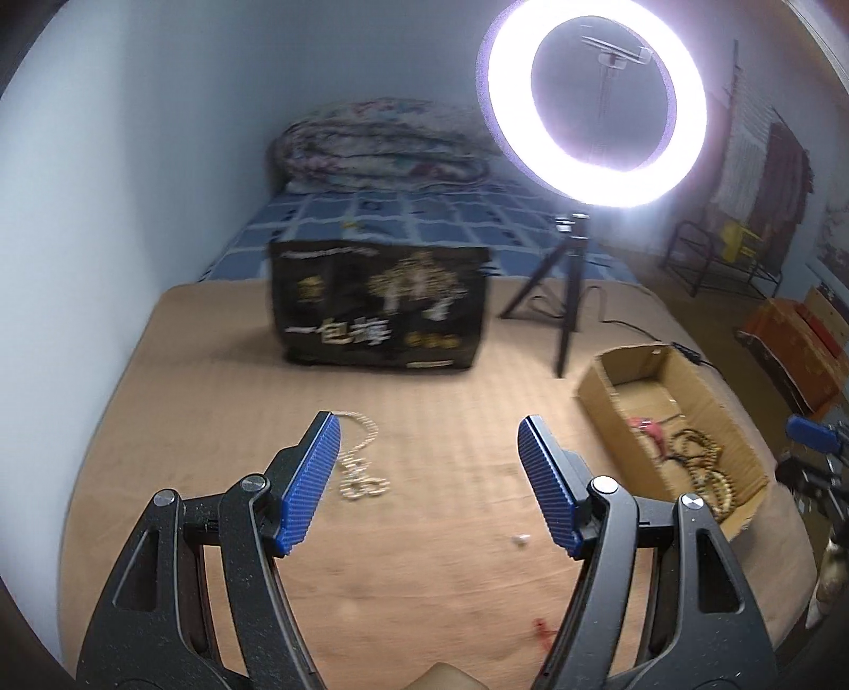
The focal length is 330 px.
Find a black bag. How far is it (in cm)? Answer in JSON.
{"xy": [349, 303], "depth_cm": 33.6}
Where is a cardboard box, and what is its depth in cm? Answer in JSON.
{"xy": [650, 381], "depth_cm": 38.4}
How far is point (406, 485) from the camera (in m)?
0.268
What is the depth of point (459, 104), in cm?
87.3
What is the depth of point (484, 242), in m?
0.740
